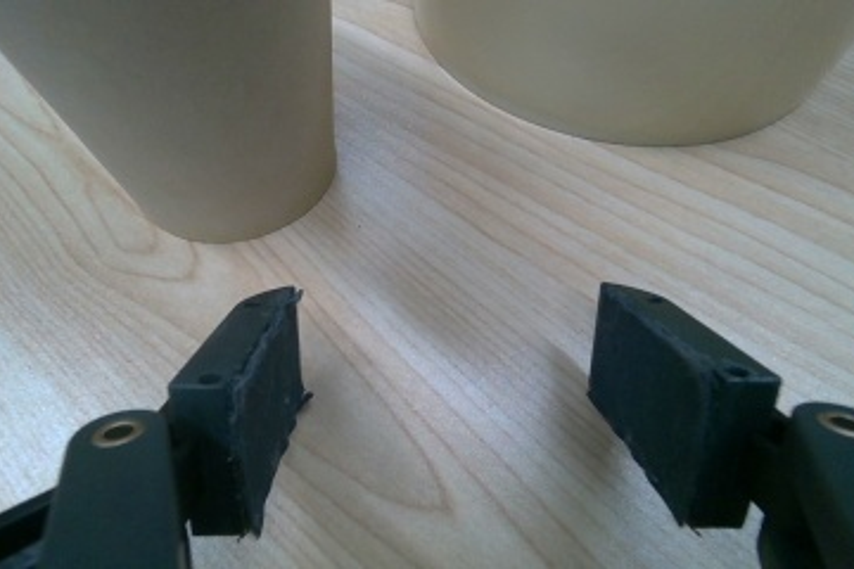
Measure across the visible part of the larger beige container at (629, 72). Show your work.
True size ≈ 9.9 cm
Edge pixels: (451, 72), (824, 72)
Size in the image = 824 - 451 = 373 px
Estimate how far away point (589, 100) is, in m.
0.134
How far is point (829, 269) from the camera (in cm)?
12.2
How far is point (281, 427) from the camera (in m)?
0.078
